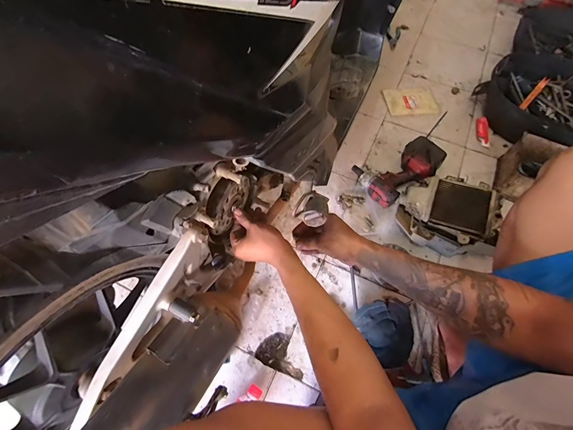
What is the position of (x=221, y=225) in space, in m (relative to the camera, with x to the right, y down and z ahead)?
(-0.121, 0.020, 0.533)

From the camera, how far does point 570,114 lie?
3.380 ft

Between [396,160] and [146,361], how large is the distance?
3.023 feet

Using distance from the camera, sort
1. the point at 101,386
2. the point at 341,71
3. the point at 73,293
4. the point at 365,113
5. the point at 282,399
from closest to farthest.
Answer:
1. the point at 73,293
2. the point at 101,386
3. the point at 282,399
4. the point at 341,71
5. the point at 365,113

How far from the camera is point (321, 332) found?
392mm

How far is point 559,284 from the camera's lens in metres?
0.394

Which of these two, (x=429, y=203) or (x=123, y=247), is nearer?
(x=123, y=247)

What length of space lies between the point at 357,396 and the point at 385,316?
0.394 meters

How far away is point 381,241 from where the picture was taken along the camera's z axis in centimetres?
84.0

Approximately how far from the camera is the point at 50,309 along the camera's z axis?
1.047 ft

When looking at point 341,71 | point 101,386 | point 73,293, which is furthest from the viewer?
point 341,71

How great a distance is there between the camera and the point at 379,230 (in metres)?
0.859

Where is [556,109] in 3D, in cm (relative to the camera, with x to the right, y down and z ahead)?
(97.6, -38.3, 103.1)

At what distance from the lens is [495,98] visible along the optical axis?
39.91 inches

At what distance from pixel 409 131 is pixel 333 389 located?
3.216ft

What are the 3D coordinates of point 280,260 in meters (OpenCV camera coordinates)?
(-0.009, 0.072, 0.454)

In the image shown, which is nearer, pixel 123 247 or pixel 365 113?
pixel 123 247

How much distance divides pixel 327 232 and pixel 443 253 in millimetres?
517

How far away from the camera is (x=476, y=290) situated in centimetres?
38.4

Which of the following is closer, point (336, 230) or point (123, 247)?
point (123, 247)

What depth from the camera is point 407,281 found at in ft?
1.429

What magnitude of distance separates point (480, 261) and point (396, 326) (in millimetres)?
328

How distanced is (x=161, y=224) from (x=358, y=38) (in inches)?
30.61
